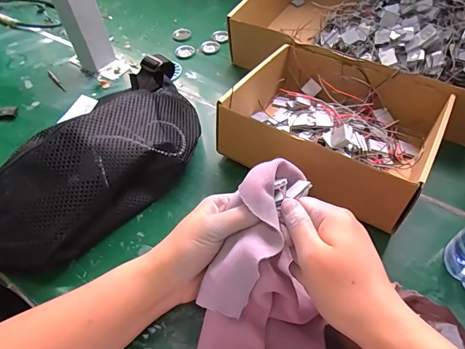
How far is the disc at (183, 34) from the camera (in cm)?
59.5
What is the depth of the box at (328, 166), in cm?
38.7
